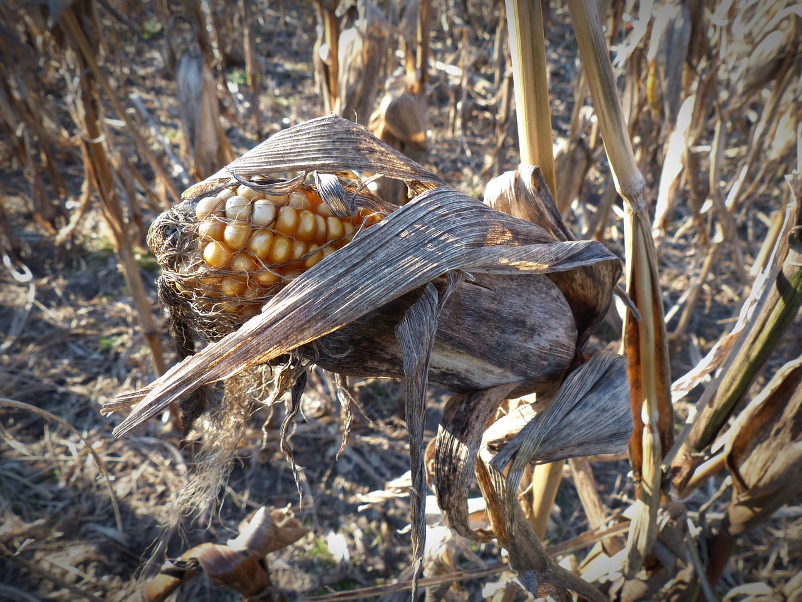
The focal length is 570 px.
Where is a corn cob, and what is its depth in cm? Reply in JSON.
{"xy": [257, 246], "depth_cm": 20.5}
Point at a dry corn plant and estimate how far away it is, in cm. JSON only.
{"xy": [97, 148], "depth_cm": 48.9}
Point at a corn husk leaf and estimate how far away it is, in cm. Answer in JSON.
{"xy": [547, 215], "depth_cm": 23.7}
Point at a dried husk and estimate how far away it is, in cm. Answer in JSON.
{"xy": [388, 248], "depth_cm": 19.8}
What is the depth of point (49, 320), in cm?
70.8
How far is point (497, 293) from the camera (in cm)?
22.7
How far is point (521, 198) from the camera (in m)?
0.235
